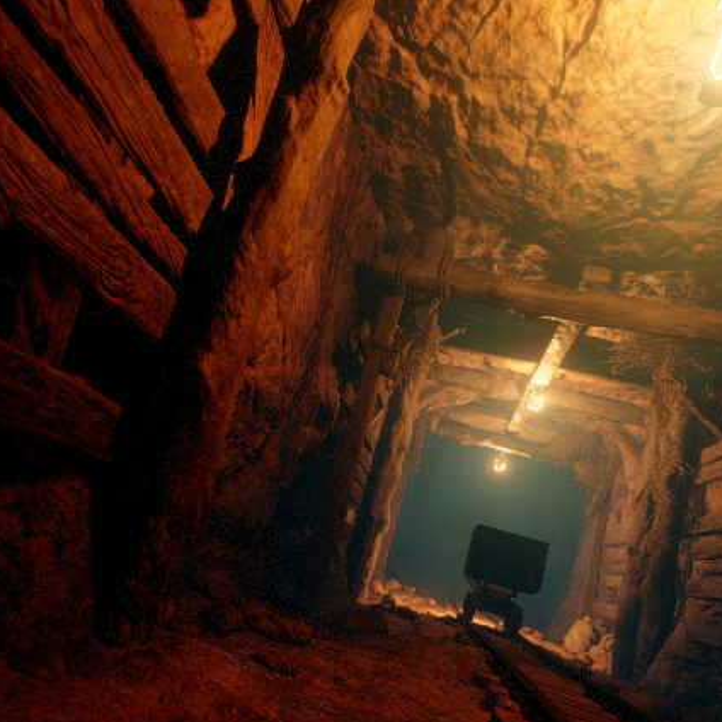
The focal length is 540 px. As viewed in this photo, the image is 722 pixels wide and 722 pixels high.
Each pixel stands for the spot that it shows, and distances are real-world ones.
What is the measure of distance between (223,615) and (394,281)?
4.21 metres

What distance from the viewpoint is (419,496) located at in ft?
59.7

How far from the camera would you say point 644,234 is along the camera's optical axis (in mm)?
5450

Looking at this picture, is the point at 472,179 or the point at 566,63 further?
the point at 472,179

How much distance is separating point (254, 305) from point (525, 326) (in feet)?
20.6

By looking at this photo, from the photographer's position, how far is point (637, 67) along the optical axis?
4.08m

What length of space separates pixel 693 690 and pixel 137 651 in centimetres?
694

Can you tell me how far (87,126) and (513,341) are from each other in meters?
7.28

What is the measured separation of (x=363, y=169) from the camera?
593cm

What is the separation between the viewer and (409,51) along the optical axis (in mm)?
4564

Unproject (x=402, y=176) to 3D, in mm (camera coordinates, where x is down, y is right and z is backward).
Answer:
(-1927, 432, -5988)

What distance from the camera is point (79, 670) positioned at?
1761 millimetres

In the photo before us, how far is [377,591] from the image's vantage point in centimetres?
920

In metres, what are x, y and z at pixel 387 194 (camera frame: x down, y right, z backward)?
(-1.84, 0.29, -6.34)

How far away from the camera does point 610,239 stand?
222 inches

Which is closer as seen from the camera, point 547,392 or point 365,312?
point 365,312

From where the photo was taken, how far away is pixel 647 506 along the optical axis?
28.3 ft

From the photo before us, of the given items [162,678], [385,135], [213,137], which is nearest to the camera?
[162,678]

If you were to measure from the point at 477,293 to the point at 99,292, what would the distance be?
475 cm

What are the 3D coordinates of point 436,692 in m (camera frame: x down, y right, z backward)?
(2.05, 0.46, -3.20)

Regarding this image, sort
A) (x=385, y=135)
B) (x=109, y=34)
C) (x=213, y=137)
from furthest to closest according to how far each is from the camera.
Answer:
(x=385, y=135)
(x=213, y=137)
(x=109, y=34)

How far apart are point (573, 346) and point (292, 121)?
6.46 metres

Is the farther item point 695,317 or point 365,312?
point 365,312
